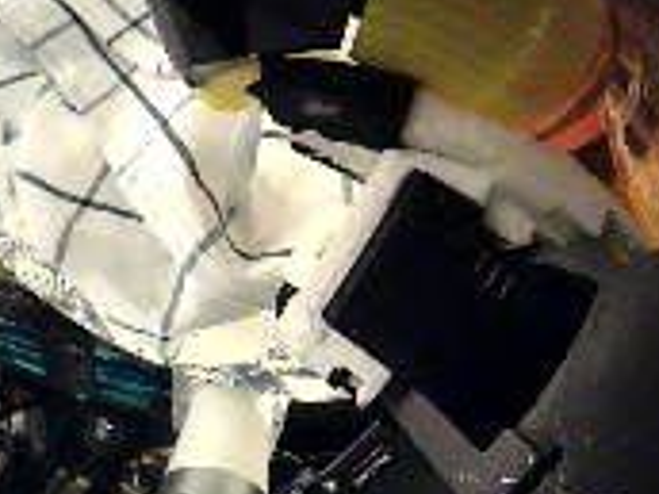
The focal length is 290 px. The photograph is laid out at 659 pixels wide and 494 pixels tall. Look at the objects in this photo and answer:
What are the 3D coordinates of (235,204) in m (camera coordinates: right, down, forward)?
(-0.037, -0.018, 0.117)

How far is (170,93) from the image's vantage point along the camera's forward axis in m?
0.113

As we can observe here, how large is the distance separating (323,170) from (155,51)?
4.38 inches

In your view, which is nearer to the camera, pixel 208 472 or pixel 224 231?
pixel 224 231

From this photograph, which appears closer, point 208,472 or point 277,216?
point 277,216

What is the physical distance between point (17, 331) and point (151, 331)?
1.236ft

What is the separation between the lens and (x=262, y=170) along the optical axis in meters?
0.119

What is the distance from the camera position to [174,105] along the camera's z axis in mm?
109

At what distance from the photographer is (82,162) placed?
0.106 metres

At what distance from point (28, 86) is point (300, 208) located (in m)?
0.154

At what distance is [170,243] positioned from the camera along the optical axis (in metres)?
0.102

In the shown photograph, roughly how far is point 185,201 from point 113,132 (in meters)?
0.067

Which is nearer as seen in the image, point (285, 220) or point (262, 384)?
point (285, 220)

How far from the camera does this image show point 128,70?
0.123 metres

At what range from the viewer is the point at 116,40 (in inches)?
4.60

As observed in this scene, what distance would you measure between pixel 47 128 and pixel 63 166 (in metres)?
0.025

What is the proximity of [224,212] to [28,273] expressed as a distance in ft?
0.769

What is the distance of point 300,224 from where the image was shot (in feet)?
0.390

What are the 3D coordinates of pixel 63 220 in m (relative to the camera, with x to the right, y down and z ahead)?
(-0.112, -0.017, 0.092)

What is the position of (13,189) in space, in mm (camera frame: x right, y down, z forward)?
(-260, -65, 153)

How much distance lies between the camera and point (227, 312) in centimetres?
11.3
